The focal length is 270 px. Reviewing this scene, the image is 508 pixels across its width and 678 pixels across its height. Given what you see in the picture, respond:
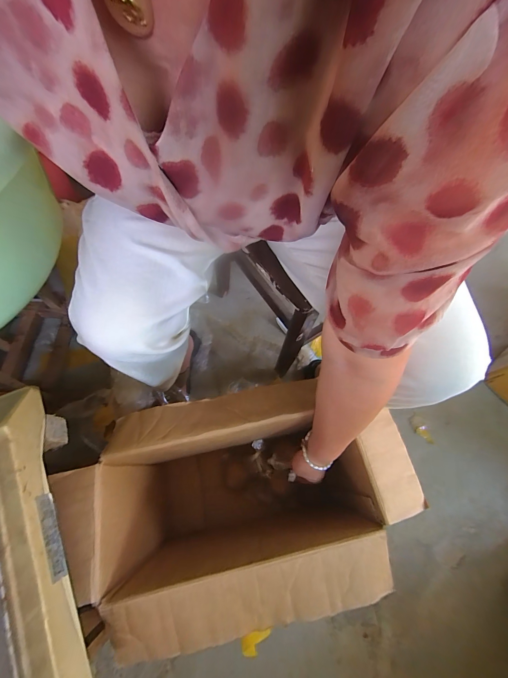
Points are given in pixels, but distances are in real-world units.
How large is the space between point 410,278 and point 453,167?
0.207 ft

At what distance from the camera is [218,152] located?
0.551 feet

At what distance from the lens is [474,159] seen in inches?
4.68

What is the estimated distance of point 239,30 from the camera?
116 millimetres

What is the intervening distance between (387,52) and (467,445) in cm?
90.2

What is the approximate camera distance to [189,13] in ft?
0.427

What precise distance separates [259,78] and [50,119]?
142mm

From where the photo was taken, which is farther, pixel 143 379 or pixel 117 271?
pixel 143 379

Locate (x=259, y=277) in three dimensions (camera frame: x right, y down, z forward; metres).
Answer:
(0.012, -0.135, 0.603)

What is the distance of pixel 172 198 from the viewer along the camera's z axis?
193mm

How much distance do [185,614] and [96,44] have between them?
1.690 ft

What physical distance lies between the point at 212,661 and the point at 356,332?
0.693 meters

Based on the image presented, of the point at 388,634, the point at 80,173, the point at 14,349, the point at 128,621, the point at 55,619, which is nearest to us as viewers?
the point at 80,173

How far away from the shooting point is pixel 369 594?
1.165 ft

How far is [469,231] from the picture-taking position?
15.0 centimetres

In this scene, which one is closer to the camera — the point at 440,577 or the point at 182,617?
the point at 182,617

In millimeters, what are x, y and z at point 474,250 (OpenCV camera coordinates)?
(127, -51, 157)

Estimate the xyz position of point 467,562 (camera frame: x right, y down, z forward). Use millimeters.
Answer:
(466, 488, 598)

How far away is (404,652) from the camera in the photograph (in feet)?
1.790

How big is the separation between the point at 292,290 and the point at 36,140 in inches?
12.35

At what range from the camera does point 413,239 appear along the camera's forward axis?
0.520 feet

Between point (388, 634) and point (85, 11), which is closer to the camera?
point (85, 11)

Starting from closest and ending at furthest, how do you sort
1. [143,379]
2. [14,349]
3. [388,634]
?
[143,379] → [388,634] → [14,349]
